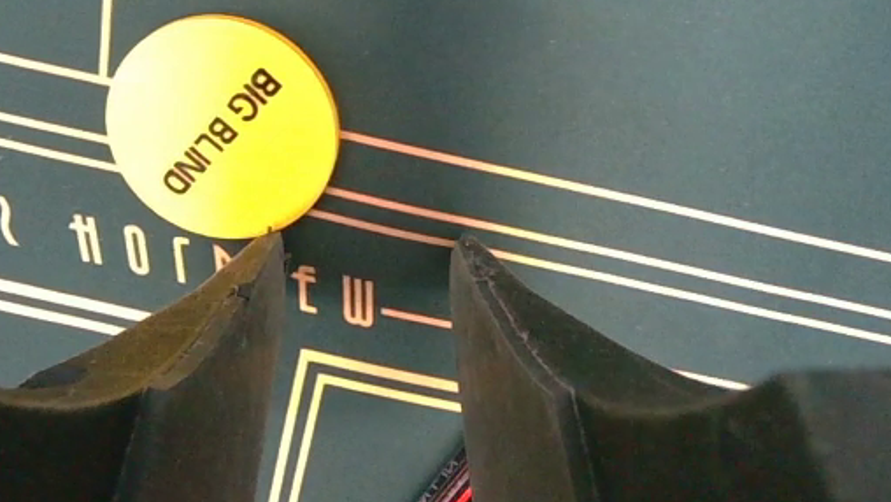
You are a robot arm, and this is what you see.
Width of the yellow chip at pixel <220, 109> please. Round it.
0.05 meters
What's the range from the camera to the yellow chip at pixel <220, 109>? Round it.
0.14 meters
